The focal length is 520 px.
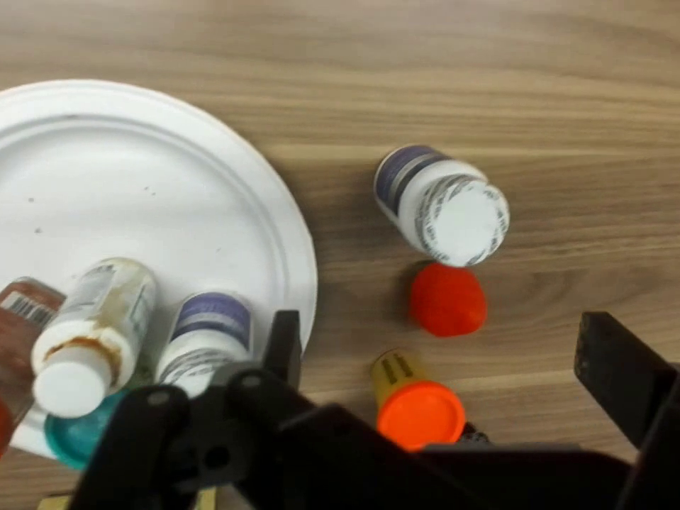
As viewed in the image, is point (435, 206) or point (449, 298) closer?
point (435, 206)

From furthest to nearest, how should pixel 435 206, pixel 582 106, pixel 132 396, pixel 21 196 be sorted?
1. pixel 582 106
2. pixel 21 196
3. pixel 435 206
4. pixel 132 396

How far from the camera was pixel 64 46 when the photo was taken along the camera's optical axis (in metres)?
0.25

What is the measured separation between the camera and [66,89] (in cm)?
24.0

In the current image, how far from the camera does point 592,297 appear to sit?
1.164 feet

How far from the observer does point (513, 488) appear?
0.282ft

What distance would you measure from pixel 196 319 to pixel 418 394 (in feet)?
0.42

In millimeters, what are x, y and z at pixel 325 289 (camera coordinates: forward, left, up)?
(321, 9, -21)

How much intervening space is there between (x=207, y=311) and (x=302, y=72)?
0.14 meters

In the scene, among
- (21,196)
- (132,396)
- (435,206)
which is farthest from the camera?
(21,196)

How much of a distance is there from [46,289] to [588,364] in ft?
0.89

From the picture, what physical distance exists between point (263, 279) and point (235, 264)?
18 mm

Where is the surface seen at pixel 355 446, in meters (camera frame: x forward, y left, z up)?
(0.087, -0.003, -0.032)

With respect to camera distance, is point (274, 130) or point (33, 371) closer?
point (33, 371)

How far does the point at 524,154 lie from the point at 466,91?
0.176 feet

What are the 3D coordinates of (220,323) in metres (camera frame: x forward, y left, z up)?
(0.264, 0.061, -0.035)

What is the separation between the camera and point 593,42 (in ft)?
0.96

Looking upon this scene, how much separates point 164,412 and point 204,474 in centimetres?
2.1

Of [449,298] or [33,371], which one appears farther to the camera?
[449,298]

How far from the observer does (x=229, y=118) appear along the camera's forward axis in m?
0.28

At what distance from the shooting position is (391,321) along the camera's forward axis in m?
0.34

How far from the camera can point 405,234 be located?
251 millimetres

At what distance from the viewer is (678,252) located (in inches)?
13.88
